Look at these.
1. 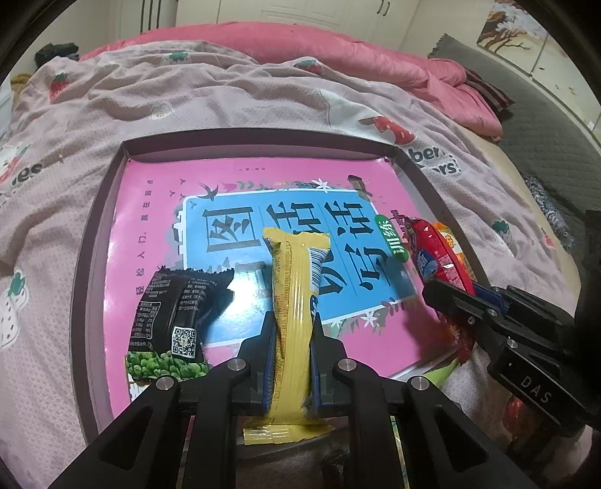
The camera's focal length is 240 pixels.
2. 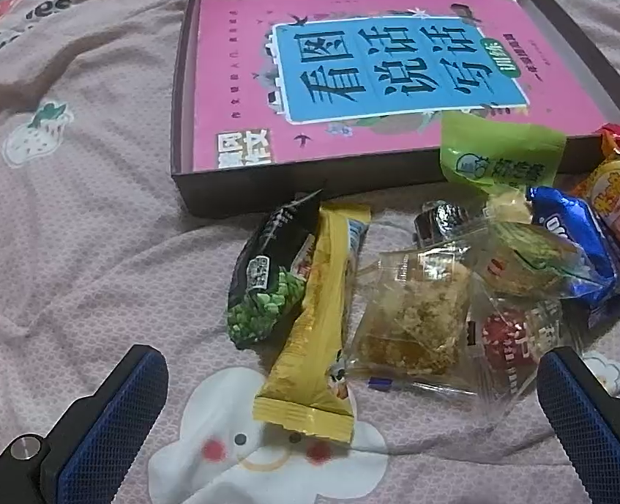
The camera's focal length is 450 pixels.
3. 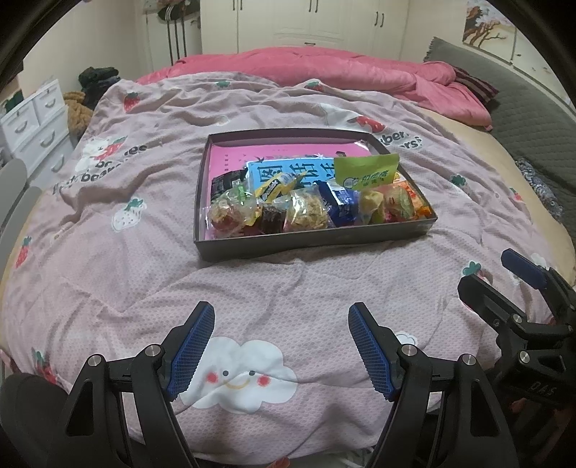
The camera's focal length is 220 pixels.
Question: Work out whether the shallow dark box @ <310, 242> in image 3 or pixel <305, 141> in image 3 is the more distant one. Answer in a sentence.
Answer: That would be pixel <305, 141> in image 3.

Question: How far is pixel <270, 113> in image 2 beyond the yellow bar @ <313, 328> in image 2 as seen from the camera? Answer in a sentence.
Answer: Pixel <270, 113> in image 2 sits 92 mm further back.

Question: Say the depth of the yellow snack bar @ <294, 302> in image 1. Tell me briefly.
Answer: Roughly 101 mm from the viewpoint.

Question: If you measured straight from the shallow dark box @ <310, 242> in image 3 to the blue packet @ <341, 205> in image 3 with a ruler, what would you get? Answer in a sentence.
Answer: My estimate is 62 mm.

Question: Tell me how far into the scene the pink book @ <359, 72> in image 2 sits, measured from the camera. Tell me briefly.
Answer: Maybe 289 mm.

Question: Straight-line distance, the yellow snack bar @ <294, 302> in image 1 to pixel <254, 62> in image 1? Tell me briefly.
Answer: 540 mm or so.

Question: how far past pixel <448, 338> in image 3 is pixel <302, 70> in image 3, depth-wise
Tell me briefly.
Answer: About 391 mm.

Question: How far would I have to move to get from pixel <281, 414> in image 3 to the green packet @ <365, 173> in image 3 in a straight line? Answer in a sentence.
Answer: The distance is about 243 mm.

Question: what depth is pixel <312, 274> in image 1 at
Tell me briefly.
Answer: 113 mm.

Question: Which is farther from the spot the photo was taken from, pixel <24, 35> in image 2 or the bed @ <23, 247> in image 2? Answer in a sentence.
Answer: Pixel <24, 35> in image 2 is more distant.

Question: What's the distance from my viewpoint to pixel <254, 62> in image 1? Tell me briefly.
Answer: Estimated at 405 mm.

